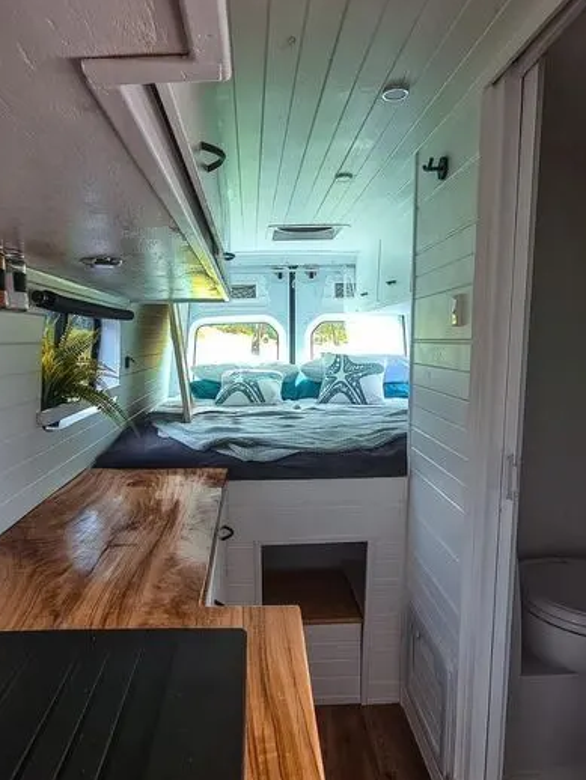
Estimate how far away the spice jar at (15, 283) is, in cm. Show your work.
Opposite edges: (15, 250), (18, 309)
Physical size ≈ 15.1 cm
Apparent size = √((18 - 15)² + (309 - 250)²) = 59 px
Focal length ≈ 510 px
Distance = focal length · physical size / apparent size = 510 · 15.1 / 59 = 130.5 cm
